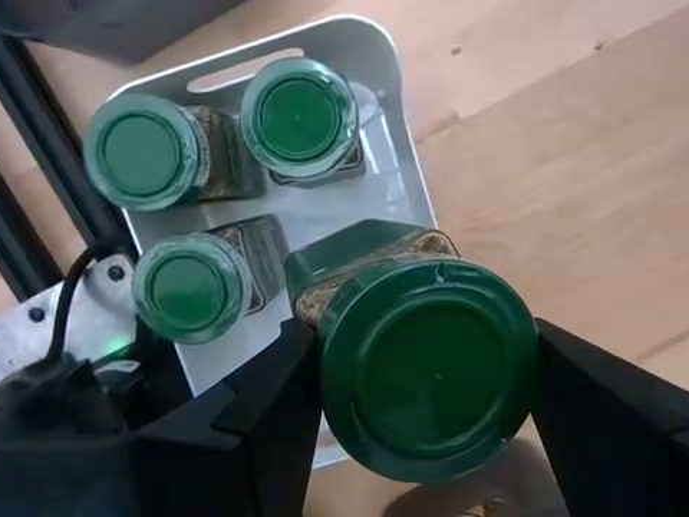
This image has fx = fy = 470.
Check whether the green lid located at 429,365 lies at a greater depth than the point at 101,346.
1. No 2. Yes
1.

I'd like to know the distance between the point at 145,91 and the green lid located at 429,365.
1. 10.3 centimetres 2. 18.6 centimetres
2.

Is the gap between the camera and the point at 503,302 smaller than 20 centimetres?
1. Yes 2. No
1.

Less than 16 centimetres between the lens and the point at 349,438?
1. Yes 2. No
1.

